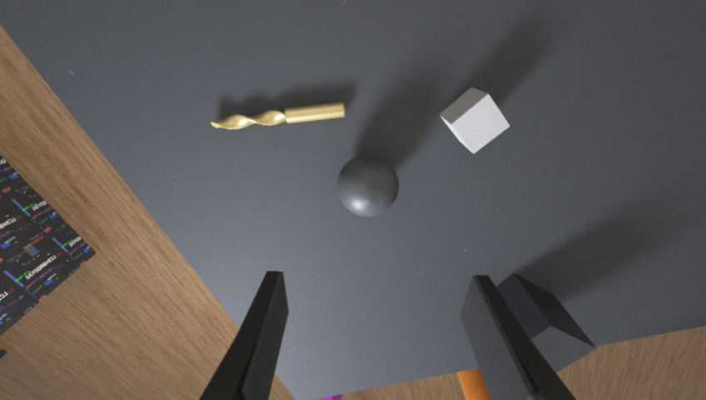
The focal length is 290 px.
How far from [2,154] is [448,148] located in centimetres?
159.8

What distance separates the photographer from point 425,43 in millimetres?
175

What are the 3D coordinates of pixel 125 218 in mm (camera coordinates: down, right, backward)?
(78, -952, -1195)

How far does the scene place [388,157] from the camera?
0.211 metres

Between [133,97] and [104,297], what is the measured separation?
1.734m

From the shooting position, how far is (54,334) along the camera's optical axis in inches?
61.05

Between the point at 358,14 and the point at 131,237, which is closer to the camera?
the point at 358,14

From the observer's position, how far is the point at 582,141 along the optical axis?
0.208 meters

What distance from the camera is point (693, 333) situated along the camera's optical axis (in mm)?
1661

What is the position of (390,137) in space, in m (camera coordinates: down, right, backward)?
(-0.044, 0.026, -0.204)

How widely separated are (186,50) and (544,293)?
35.1 cm

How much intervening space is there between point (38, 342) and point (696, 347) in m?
3.816

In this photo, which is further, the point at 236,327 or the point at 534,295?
the point at 236,327

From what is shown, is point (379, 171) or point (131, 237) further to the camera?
point (131, 237)

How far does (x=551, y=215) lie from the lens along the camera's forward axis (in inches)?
9.42

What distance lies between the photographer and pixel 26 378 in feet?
5.738

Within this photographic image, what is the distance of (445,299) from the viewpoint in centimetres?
28.7
